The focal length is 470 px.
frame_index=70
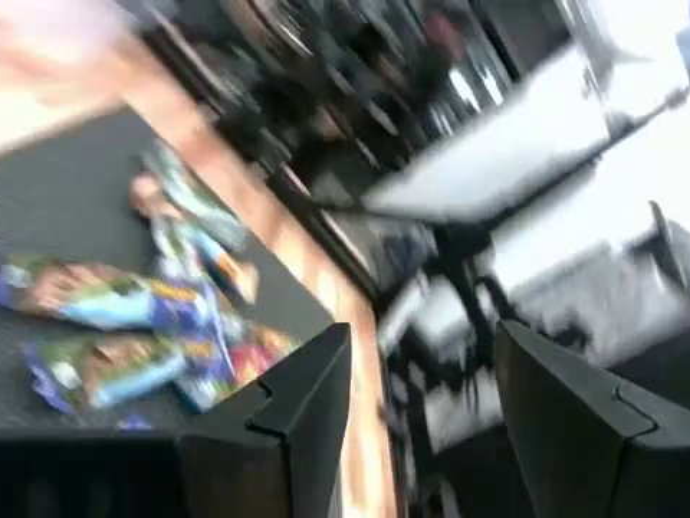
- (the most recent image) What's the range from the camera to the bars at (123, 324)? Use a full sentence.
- The depth of the bars at (123, 324) is 30 centimetres.
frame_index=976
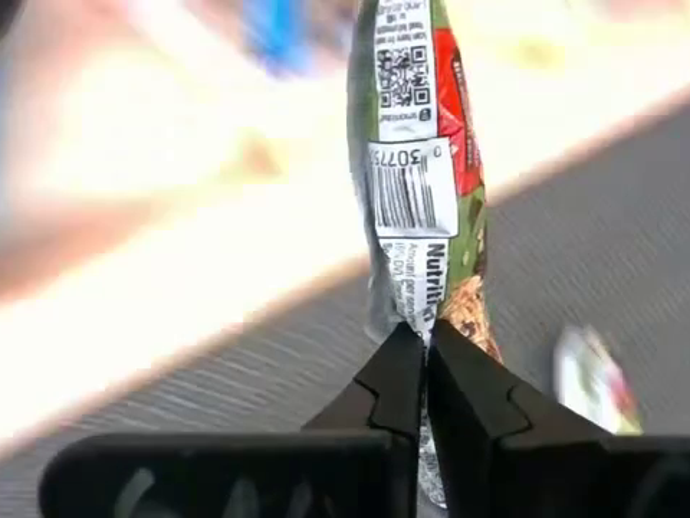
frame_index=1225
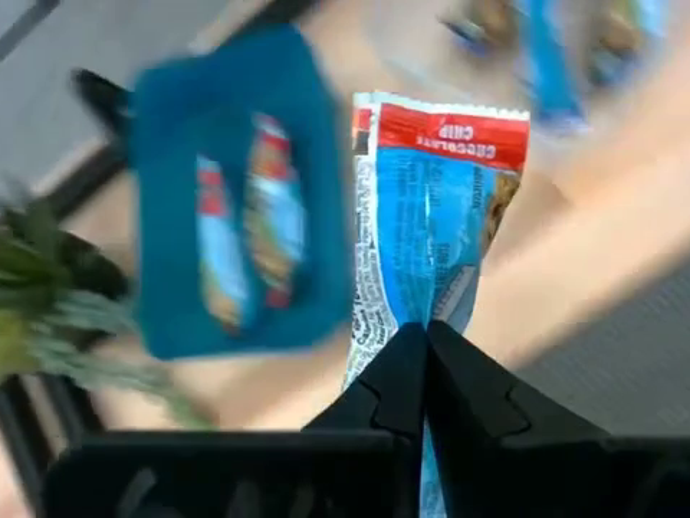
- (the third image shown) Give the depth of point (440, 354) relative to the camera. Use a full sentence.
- Relative to the camera, point (440, 354) sits at a depth of 8 centimetres.
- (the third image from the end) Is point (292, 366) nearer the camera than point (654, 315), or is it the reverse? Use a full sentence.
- In the comparison between point (292, 366) and point (654, 315), the closer to the camera is point (292, 366).
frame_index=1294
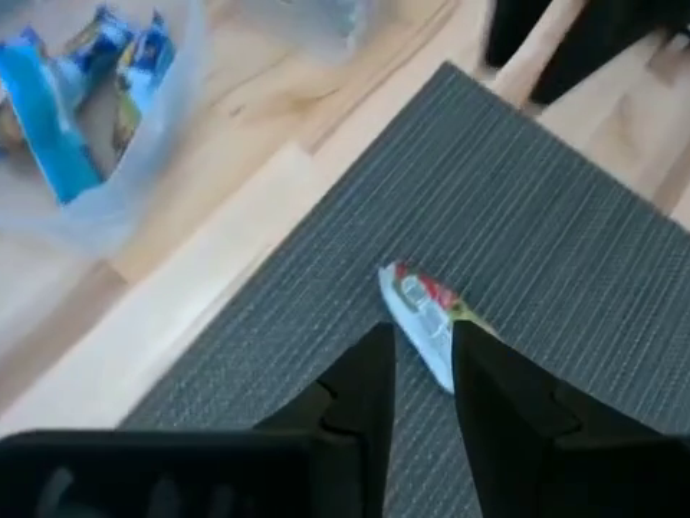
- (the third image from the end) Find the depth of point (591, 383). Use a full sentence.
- The picture puts point (591, 383) at a depth of 23 centimetres.
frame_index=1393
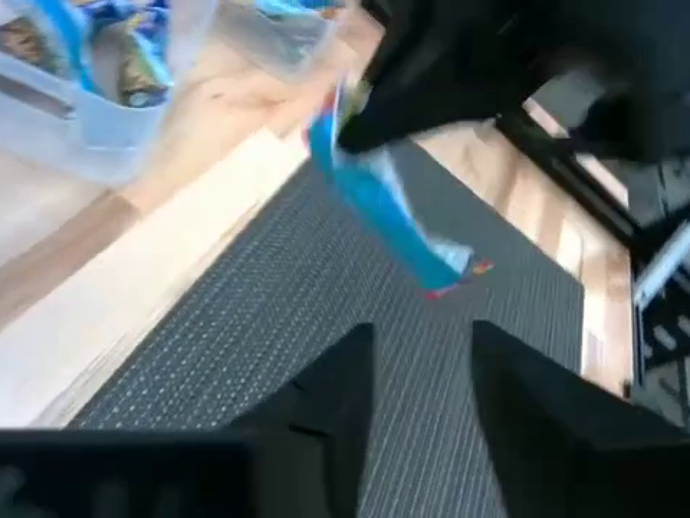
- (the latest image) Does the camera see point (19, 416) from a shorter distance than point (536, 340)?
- yes
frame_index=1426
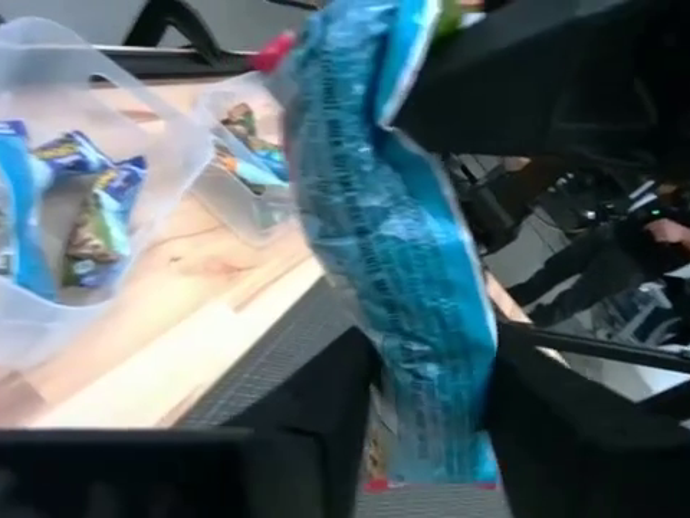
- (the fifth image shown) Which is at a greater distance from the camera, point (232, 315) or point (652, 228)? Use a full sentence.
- For point (232, 315) versus point (652, 228), the deeper object is point (652, 228).
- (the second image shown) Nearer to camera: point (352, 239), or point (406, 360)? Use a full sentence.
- When point (352, 239) and point (406, 360) are compared by distance to the camera, the closer is point (406, 360).
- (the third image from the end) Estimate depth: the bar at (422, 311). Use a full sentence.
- The range from the camera to the bar at (422, 311) is 29 centimetres.
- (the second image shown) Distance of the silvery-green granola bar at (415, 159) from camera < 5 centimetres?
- no
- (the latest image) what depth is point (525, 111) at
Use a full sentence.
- Point (525, 111) sits 8 centimetres from the camera.
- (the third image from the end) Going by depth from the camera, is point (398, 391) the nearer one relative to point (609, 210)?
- yes
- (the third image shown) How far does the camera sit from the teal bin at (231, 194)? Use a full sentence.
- The teal bin at (231, 194) is at a depth of 31 centimetres.
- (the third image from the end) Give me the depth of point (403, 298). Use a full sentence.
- Along the camera's viewing axis, point (403, 298) is 30 centimetres out.
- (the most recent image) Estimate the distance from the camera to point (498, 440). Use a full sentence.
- From where the picture was taken, point (498, 440) is about 9 centimetres away.
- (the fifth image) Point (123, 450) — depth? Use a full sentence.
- From the lens, point (123, 450) is about 4 centimetres away.
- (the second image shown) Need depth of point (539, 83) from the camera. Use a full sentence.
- The distance from the camera to point (539, 83) is 27 centimetres.
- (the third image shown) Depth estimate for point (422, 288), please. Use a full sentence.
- The estimated depth of point (422, 288) from the camera is 11 centimetres.
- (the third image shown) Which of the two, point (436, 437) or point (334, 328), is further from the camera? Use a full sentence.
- As for point (436, 437) and point (334, 328), the farther away is point (334, 328).
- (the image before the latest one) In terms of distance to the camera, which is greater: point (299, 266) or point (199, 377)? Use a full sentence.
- Checking point (299, 266) against point (199, 377), the farther from the camera turns out to be point (299, 266).
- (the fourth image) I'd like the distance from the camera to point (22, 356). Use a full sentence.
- The camera is separated from point (22, 356) by 30 centimetres.
